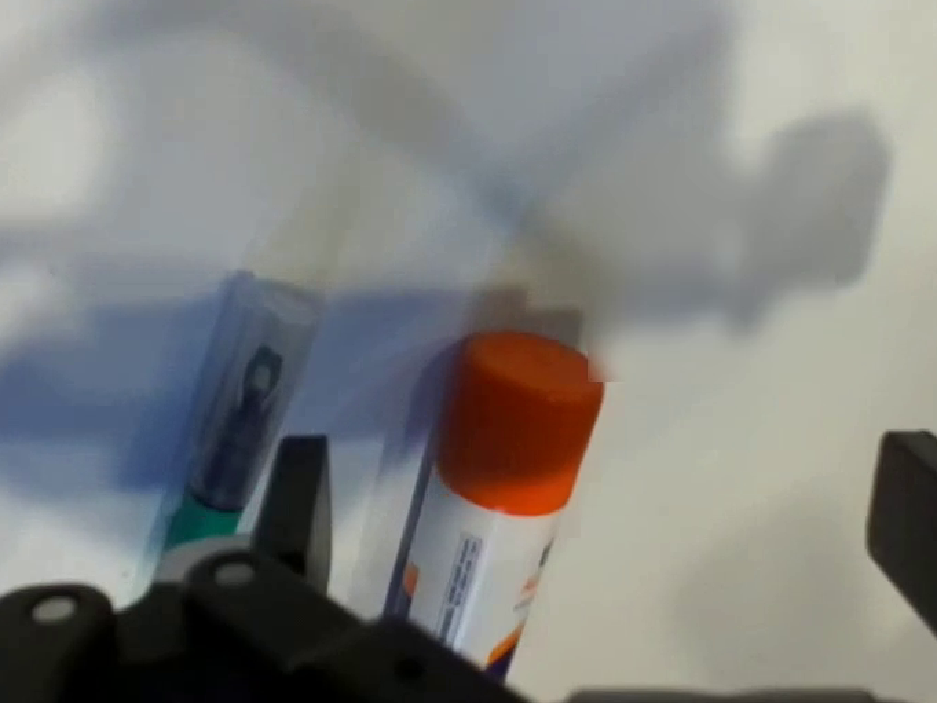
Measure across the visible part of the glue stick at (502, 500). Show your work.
Actual size: about 2.5 cm
Opposite edges: (430, 477), (555, 518)
Apparent size = sqrt((555 - 430)^2 + (518 - 477)^2) = 132 px
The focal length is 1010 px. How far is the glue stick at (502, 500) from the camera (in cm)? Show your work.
Distance from the camera = focal length * actual size / apparent size = 1010 * 2.5 / 132 = 19.1 cm
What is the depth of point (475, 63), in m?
0.167
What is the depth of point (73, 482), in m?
0.179
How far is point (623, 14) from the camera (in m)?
0.172
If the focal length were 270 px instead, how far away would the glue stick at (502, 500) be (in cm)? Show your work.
Distance from the camera = focal length * actual size / apparent size = 270 * 2.5 / 132 = 5.1 cm
